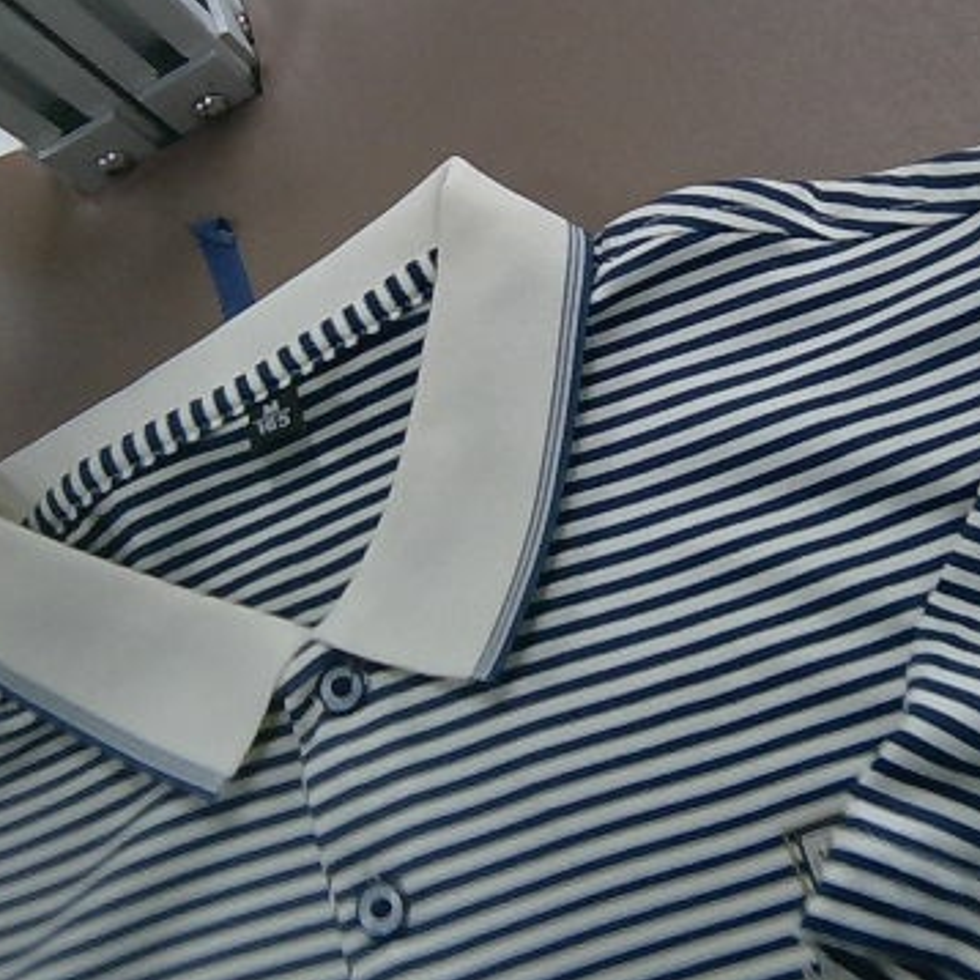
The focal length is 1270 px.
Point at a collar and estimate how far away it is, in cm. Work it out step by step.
Pixel: (160, 672)
Endpoints: (37, 706), (575, 347)
Size in the image = sqrt((575 - 37)^2 + (706 - 347)^2) = 647 px
Real size: about 16.0 cm
Depth = focal length * real size / size in the image = 1270 * 16.0 / 647 = 31.4 cm
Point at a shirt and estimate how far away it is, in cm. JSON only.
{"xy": [762, 606], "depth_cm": 27.4}
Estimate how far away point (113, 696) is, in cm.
30.7
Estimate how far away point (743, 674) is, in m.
0.270
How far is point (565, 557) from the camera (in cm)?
29.0
